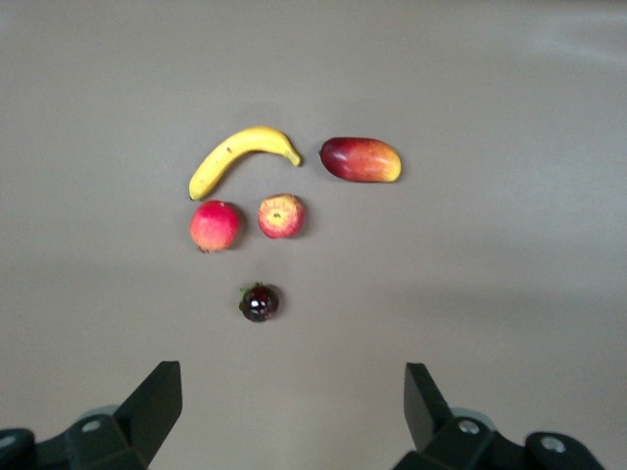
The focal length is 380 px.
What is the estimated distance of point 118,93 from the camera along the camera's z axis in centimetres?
64.1

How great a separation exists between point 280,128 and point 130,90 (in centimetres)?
26.8

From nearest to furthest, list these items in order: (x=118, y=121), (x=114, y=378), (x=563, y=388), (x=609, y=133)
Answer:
1. (x=609, y=133)
2. (x=563, y=388)
3. (x=118, y=121)
4. (x=114, y=378)

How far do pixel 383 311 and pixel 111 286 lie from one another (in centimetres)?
48.2

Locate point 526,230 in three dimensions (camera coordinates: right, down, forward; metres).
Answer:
(0.323, -0.013, 0.580)

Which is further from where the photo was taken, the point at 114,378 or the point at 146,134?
the point at 114,378

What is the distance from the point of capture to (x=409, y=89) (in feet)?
1.91

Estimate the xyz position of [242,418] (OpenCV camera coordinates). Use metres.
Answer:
(-0.132, 0.319, 0.671)

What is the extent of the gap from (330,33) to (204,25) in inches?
8.20

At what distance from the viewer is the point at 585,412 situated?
59.5 cm

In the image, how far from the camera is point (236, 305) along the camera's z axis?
2.137 ft

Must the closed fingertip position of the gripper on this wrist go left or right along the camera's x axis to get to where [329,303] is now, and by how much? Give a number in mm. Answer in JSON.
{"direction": "right", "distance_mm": 32}

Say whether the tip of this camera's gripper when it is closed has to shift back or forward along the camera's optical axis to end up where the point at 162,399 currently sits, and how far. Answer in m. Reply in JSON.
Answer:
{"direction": "back", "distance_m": 0.031}

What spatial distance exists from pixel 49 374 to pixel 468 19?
0.95 metres

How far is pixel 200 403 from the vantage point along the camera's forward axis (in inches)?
26.71

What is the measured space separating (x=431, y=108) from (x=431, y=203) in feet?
0.48

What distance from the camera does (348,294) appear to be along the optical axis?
625 mm

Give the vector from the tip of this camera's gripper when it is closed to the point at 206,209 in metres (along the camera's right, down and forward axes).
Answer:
(-0.159, -0.109, 0.418)

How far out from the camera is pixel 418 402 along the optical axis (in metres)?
0.13

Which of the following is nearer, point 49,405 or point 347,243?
point 347,243

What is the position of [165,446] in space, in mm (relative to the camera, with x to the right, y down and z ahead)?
(-280, 385, 697)

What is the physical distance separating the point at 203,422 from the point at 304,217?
41.5 centimetres

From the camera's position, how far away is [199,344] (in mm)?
667

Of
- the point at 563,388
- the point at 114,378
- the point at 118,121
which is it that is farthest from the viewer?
the point at 114,378

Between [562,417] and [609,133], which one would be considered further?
[562,417]

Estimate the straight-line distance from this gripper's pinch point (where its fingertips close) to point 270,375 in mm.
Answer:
526

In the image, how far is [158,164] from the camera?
644 mm
